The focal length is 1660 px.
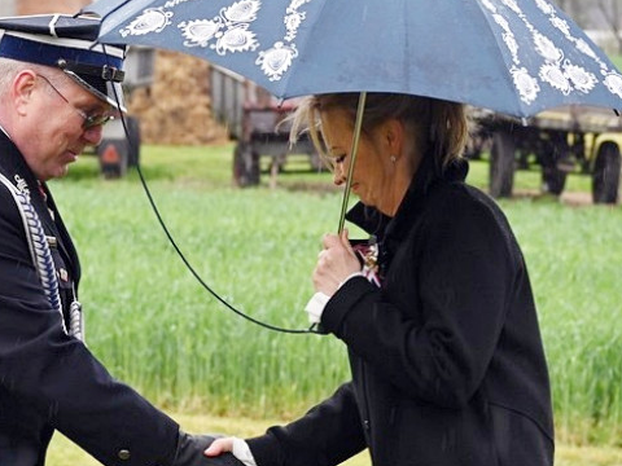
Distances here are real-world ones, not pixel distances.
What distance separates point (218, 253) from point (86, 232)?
8.37 feet

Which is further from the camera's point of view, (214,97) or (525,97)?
(214,97)

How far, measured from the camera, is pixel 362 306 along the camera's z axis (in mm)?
3143

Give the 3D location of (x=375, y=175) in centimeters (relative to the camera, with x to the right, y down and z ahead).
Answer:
(13, -11, 328)

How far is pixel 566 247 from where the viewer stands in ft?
61.0

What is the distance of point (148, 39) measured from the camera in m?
3.24

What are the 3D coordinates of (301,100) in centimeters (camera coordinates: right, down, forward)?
(-2, -28, 347)

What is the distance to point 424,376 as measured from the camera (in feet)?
9.95

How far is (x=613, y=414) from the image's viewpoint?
31.9 feet

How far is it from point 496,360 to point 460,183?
36cm

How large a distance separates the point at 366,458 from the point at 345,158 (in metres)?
6.40

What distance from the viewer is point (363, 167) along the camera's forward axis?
3.29 meters

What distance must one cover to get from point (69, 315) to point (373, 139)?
790mm

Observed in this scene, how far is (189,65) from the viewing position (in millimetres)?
39278

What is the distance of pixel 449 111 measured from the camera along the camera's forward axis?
330 centimetres

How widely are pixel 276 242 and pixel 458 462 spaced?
1418 centimetres

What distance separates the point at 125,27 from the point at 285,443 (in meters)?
1.06

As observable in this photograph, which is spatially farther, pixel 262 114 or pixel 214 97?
pixel 214 97

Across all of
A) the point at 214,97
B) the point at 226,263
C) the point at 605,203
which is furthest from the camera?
the point at 214,97

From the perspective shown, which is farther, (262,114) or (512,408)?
(262,114)

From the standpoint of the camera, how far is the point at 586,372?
9852mm

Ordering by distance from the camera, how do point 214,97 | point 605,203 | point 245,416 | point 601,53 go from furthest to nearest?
point 214,97 > point 605,203 > point 245,416 > point 601,53

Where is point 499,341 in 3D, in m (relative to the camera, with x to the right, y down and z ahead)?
(0.36, 0.21, 3.18)
